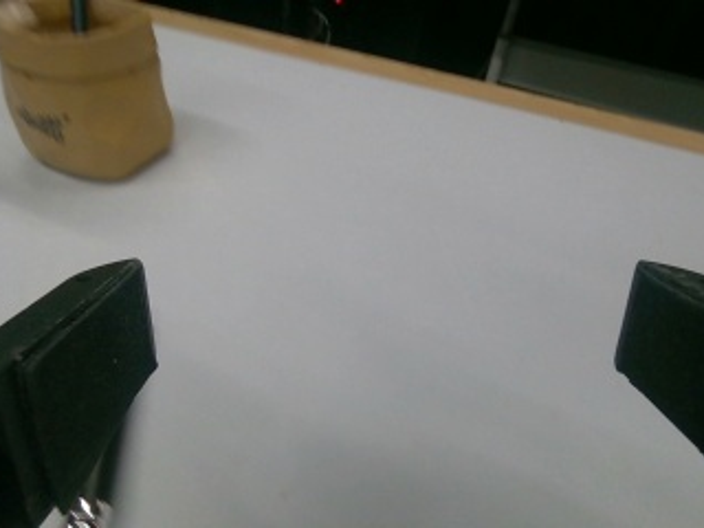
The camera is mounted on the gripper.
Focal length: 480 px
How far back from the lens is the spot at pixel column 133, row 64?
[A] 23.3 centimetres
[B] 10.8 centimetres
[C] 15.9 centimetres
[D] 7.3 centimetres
[A]

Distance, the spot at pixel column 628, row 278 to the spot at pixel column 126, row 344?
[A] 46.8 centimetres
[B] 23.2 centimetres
[B]

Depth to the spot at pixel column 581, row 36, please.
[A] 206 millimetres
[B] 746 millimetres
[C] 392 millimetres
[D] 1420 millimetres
[D]

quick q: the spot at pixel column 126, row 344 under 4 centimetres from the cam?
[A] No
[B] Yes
[A]

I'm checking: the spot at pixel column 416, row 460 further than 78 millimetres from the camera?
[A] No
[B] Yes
[B]

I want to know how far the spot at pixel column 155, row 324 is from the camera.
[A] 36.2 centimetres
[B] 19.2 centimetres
[B]

